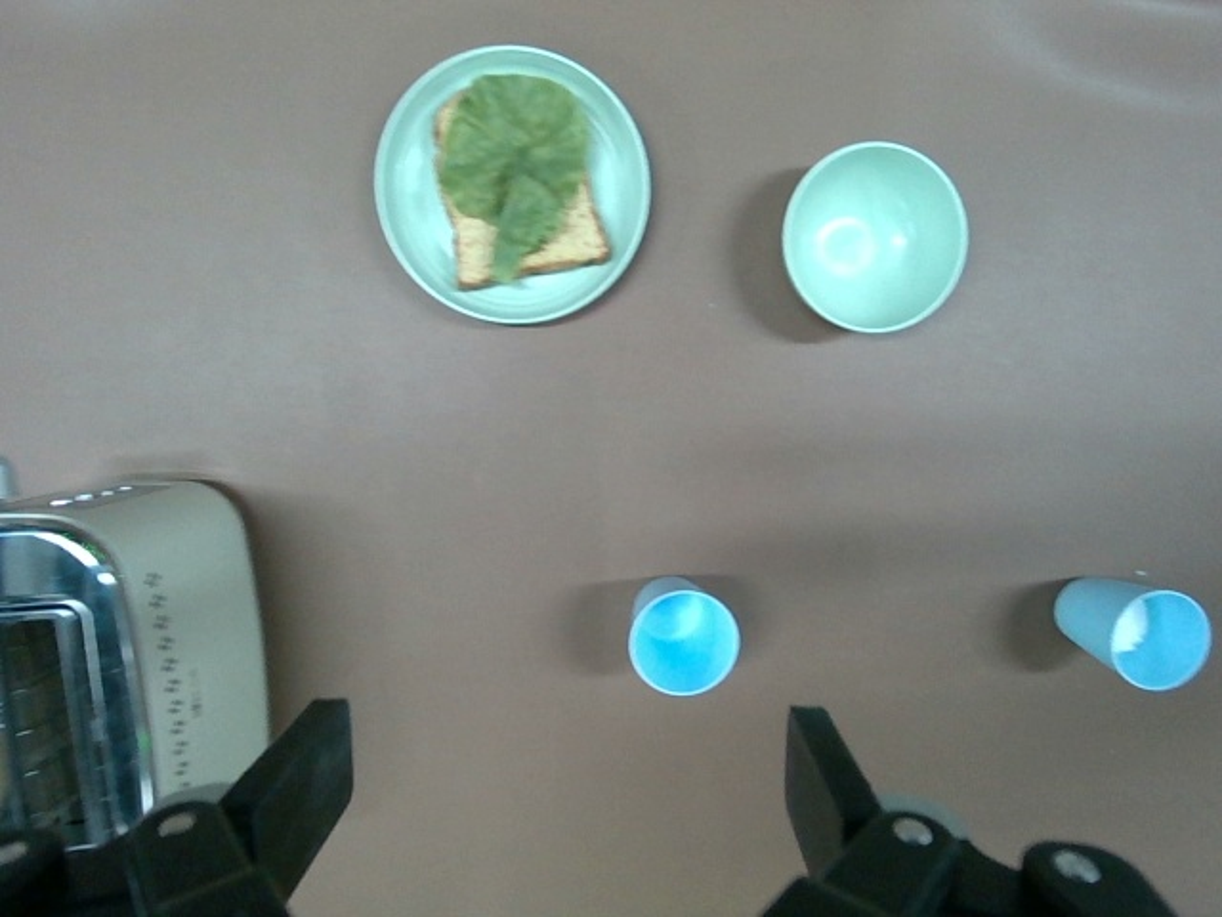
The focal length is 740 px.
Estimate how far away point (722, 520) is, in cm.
60.5
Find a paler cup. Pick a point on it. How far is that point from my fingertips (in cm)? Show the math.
Where the fingertips would meet: at (570, 746), depth ≈ 16.4 cm
Paler cup: at (1140, 633), depth ≈ 58.2 cm
Forward = object depth - fingertip depth = 58.2 - 16.4 = 41.8 cm
Right of the fingertips ≈ 42.6 cm
Down from the fingertips ≈ 7.0 cm
Straight-line distance = √(forward² + right² + down²) = √(41.8² + 42.6² + 7.0²) = 60.1 cm
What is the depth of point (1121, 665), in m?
0.55
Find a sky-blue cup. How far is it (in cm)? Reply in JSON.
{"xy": [686, 640], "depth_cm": 59.1}
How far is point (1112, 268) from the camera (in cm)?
60.3
